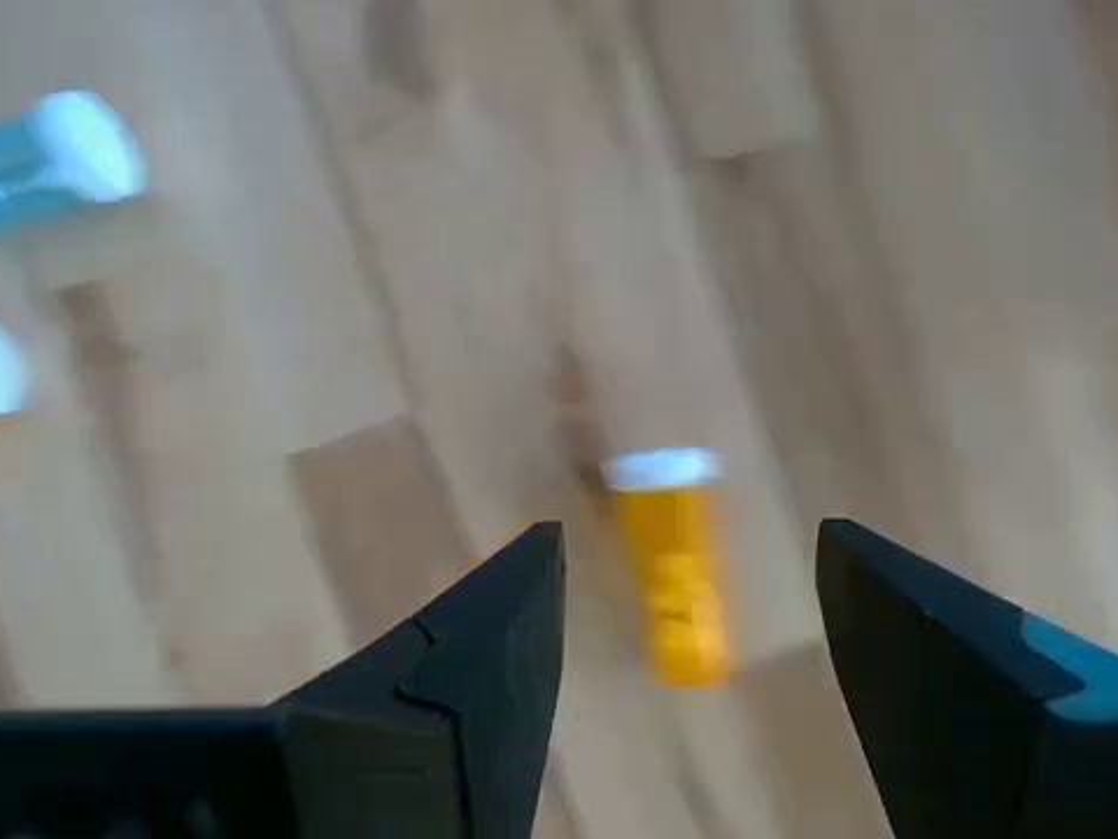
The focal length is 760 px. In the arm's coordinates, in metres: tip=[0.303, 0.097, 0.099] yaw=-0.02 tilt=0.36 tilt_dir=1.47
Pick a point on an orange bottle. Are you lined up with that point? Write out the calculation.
Orange bottle: at (671, 562)
Going straight down, the gripper lands at: (662, 490)
Gap right in the image ≈ 0.003 m
Gap up in the image ≈ -0.021 m
Image right, in the arm's axes = (cos(yaw), sin(yaw)) = (cos(-0.02), sin(-0.02)) = (1.000, -0.020)
Image up, in the arm's axes = (-sin(yaw), cos(yaw)) = (0.020, 1.000)
Move = gap right · image right + gap up · image up = 0.003 · (1.000, -0.020) + (-0.021) · (0.020, 1.000) = (0.003, -0.021) m
New position = tip + move = (0.303, 0.097) + (0.003, -0.021) = (0.306, 0.076) m
Distance to move = √(0.003² + (-0.021)²) = 0.021 m
Lined up (within 0.02 m)? 0.021 ≥ 0.02, so no
